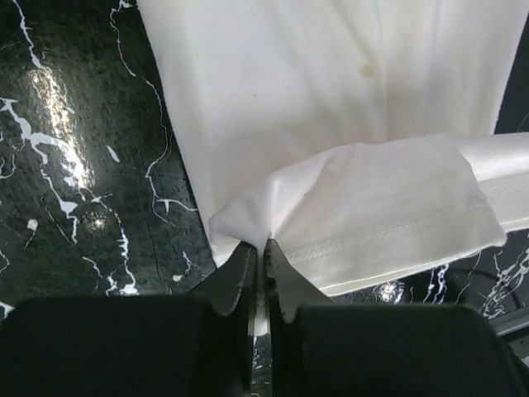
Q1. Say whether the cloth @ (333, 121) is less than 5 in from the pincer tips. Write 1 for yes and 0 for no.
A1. 1

